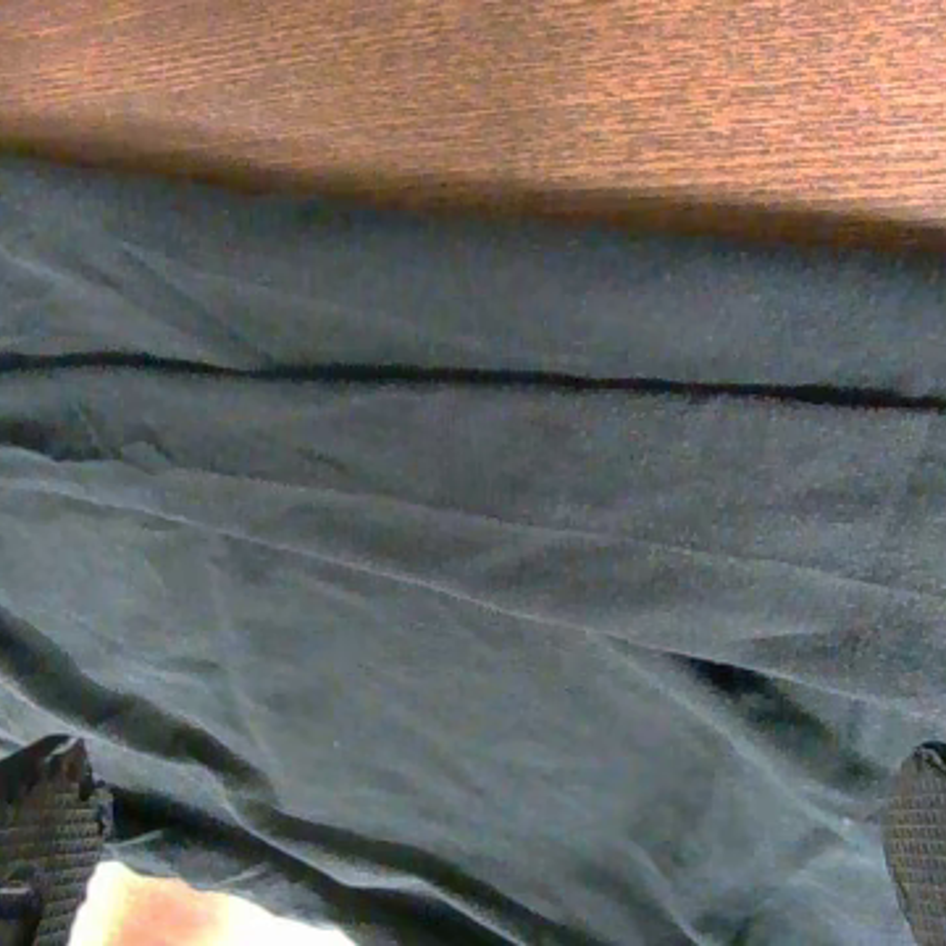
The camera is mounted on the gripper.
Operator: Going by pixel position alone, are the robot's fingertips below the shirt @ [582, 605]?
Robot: Yes.
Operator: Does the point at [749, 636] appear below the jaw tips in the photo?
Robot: No.
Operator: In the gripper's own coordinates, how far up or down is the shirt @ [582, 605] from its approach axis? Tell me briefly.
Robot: You'd move 4.9 cm down.
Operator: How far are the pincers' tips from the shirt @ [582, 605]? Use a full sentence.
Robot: Distance from the claw tips to the shirt @ [582, 605] is estimated at 12.1 cm.
